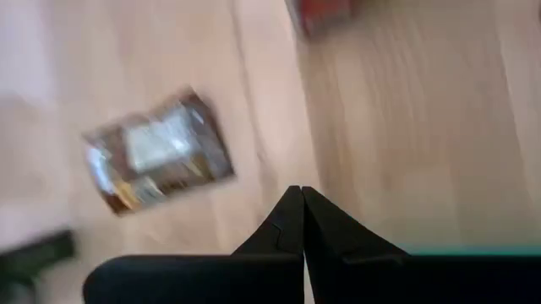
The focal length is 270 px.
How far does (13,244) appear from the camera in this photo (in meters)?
0.28

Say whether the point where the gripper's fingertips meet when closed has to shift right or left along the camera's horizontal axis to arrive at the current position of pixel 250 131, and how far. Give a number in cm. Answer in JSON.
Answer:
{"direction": "left", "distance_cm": 2.8}

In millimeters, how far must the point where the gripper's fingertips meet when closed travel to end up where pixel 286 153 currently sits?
115

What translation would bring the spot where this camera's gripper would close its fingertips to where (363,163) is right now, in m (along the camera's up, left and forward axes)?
(0.012, -0.060, 0.101)

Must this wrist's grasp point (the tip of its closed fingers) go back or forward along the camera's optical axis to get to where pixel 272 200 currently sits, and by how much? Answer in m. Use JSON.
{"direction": "forward", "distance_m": 0.116}

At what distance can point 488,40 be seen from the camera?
0.629 ft

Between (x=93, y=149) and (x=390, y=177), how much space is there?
0.25 m

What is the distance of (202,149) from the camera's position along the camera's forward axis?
0.736 feet

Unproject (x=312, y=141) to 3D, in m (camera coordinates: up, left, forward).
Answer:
(0.011, -0.031, 0.218)

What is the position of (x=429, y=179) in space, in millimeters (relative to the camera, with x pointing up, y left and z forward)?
(-18, -117, 202)

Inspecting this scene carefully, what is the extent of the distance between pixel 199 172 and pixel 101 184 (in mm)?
96

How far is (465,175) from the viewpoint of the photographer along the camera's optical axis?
197mm

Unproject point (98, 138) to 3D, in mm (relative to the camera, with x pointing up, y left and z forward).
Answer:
(14, 156, 243)

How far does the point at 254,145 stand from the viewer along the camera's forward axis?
0.23 m

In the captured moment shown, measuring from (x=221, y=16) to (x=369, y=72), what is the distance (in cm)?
13.1

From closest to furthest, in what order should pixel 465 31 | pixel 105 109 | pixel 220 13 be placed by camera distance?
pixel 465 31 → pixel 220 13 → pixel 105 109

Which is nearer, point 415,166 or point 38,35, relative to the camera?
point 415,166

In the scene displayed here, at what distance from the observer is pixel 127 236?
254mm

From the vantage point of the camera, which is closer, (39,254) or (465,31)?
(465,31)

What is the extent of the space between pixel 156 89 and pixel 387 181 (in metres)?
0.21

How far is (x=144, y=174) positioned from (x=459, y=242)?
253 mm

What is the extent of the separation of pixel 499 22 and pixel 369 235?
0.21 meters

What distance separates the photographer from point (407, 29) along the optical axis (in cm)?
20.2

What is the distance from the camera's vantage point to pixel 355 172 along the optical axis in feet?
0.70

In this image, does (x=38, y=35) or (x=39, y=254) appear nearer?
(x=39, y=254)

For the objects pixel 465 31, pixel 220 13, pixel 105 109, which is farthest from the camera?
pixel 105 109

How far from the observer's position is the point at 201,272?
0.112ft
